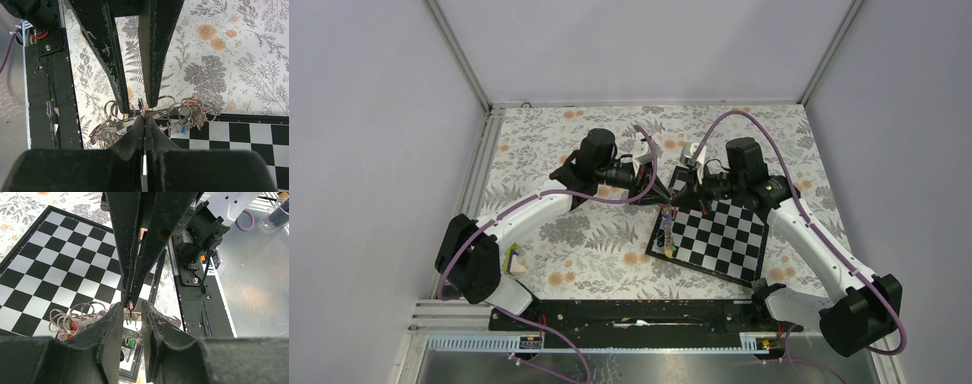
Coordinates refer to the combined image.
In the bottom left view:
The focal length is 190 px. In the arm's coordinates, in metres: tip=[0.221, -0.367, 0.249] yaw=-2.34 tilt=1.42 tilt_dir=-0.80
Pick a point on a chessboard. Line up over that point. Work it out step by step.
Chessboard: at (37, 263)
Where the gripper would land: (129, 310)
Gap right in the picture ≈ -0.157 m
Gap up in the picture ≈ 0.167 m
Picture right, in the arm's axes = (cos(yaw), sin(yaw)) = (cos(-2.34), sin(-2.34)) = (-0.696, -0.718)
Picture up, in the arm's axes = (-sin(yaw), cos(yaw)) = (0.718, -0.696)
Move = gap right × picture right + gap up × picture up = -0.157 × (-0.696, -0.718) + 0.167 × (0.718, -0.696) = (0.229, -0.004) m
Goal = tip + move = (0.221, -0.367) + (0.229, -0.004) = (0.450, -0.371) m
Distance to move = √(0.229² + (-0.004)²) = 0.229 m
Already lined up (within 0.02 m)? 0.229 ≥ 0.02, so no
